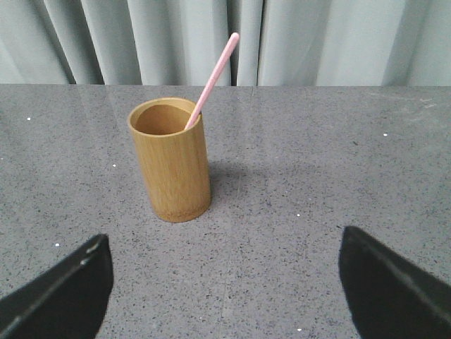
What do the fingertips have to move, sideways, up/down and forward/back, to reach the pale pink chopstick?
right by 0.5cm, then up by 6.4cm, then forward by 23.4cm
